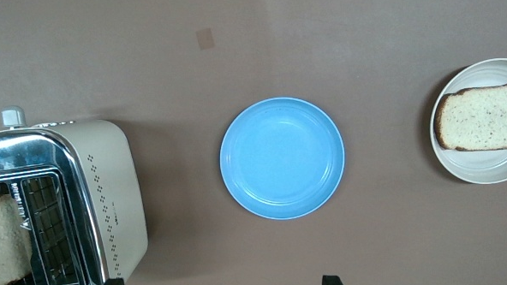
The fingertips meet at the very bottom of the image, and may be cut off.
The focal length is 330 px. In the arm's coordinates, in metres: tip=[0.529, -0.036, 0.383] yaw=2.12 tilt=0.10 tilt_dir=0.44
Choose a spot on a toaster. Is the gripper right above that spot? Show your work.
Toaster: pixel (68, 171)
Where the gripper would land: (243, 151)
Offset right in the picture ≈ -0.193 m
Offset up in the picture ≈ 0.010 m (measured in the arm's xy plane; from this camera angle, the point appears below the landing spot)
Picture right, in the arm's axes = (cos(yaw), sin(yaw)) = (cos(2.12), sin(2.12)) = (-0.522, 0.853)
Picture up, in the arm's axes = (-sin(yaw), cos(yaw)) = (-0.853, -0.522)
Move = offset right · picture right + offset up · picture up = -0.193 · (-0.522, 0.853) + 0.010 · (-0.853, -0.522) = (0.092, -0.170) m
Goal = tip + move = (0.529, -0.036) + (0.092, -0.170) = (0.621, -0.206) m
Distance to move = √(0.092² + (-0.170)²) = 0.193 m
Lined up (within 0.02 m)? 0.193 ≥ 0.02, so no
